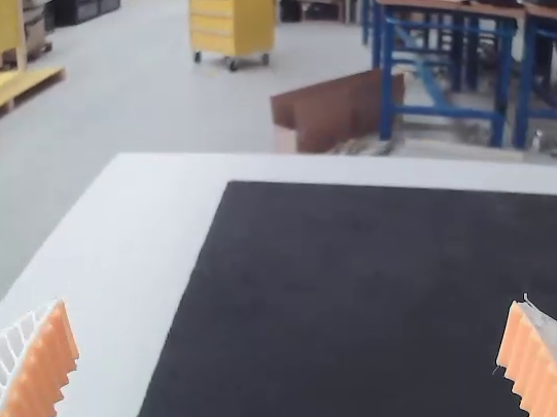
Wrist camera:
Where in the image can you see the white table?
(112, 273)
